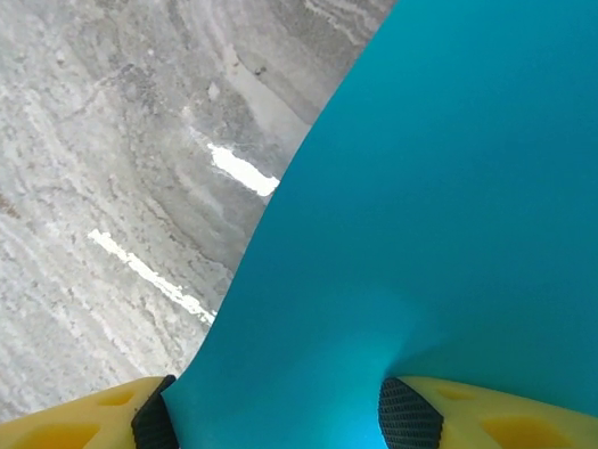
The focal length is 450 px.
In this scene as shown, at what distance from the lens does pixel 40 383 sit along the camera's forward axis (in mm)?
146

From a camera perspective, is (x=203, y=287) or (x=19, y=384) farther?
(x=19, y=384)

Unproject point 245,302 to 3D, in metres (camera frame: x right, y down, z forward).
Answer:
(-0.010, 0.015, 0.086)

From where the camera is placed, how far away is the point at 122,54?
85 mm

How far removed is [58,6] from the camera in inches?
3.41

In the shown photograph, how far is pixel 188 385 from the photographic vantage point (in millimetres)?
90

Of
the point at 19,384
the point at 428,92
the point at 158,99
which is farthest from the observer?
the point at 19,384

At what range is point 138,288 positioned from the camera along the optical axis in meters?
0.109

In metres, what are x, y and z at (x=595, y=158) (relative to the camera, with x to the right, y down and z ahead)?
(0.040, -0.009, 0.061)

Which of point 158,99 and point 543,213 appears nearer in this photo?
point 543,213

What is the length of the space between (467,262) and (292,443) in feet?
0.176

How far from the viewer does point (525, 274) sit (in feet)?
0.227

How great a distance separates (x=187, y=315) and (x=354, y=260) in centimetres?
4.9

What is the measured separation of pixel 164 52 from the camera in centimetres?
8.2

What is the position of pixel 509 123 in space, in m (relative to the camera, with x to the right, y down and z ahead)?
(0.030, -0.014, 0.063)

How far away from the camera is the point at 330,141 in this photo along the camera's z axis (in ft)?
0.237

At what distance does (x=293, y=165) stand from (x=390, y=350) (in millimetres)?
38

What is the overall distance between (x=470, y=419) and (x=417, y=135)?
45 mm

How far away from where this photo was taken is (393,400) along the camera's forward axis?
0.282ft

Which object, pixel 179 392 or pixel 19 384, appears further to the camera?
pixel 19 384

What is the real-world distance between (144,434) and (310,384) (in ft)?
0.105

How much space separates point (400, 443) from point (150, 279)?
2.59 inches

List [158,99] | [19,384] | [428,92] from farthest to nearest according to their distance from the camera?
[19,384], [158,99], [428,92]
